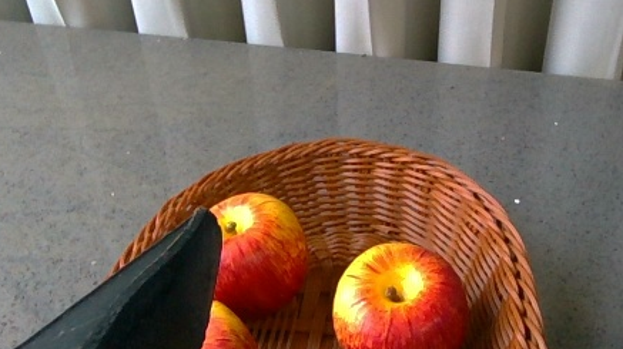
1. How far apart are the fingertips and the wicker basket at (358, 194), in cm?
32.2 centimetres
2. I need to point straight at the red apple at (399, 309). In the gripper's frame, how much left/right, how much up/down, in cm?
left: 0.6 centimetres; down: 15.8 centimetres
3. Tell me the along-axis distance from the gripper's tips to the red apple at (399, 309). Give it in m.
0.117 metres
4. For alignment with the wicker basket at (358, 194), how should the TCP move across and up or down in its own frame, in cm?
left: 3.5 centimetres; down: 19.4 centimetres
